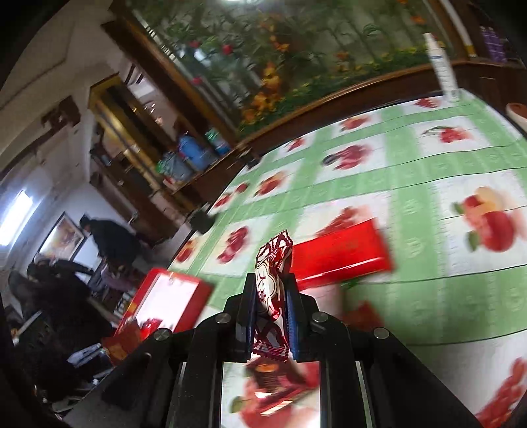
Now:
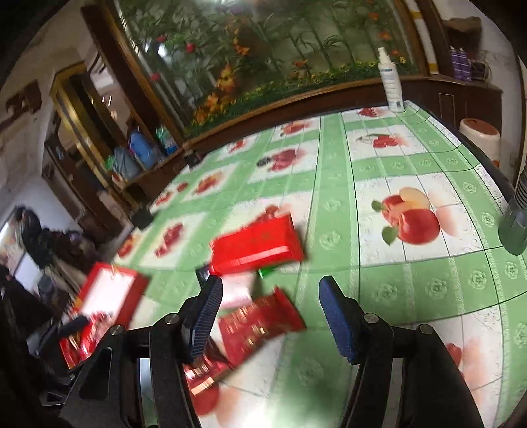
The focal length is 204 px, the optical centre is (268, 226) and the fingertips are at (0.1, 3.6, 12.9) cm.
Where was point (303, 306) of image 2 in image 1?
[394, 322]
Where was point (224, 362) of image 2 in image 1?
[301, 383]
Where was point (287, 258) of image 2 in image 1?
[374, 268]
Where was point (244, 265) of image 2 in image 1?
[328, 275]
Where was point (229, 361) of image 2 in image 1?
[307, 383]
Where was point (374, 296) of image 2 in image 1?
[458, 310]
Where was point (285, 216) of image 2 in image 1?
[368, 221]
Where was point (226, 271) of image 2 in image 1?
[308, 281]
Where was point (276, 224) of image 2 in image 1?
[360, 229]
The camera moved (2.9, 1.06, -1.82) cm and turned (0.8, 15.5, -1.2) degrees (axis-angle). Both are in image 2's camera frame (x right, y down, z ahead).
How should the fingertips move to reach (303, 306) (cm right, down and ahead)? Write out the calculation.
Match in image 1: (394, 322)
Lens distortion: too large to triangulate
Depth by eye ≈ 17.3 cm
Right of the camera ≈ 3.1 cm
Down from the camera ≈ 7.2 cm
From the fingertips = (right, down, depth) − fingertips = (3.1, 7.2, 17.3) − (0.1, 3.6, 12.9) = (3.0, 3.6, 4.4) cm
Between the fingers? no
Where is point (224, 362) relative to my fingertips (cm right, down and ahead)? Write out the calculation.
Match in image 1: (301, 383)
Lens distortion: too large to triangulate
Depth by eye ≈ 14.8 cm
Right of the camera ≈ -3.9 cm
Down from the camera ≈ 12.1 cm
From the fingertips = (right, down, depth) − fingertips = (-3.9, 12.1, 14.8) − (0.1, 3.6, 12.9) = (-4.0, 8.5, 1.9) cm
Between the fingers? no
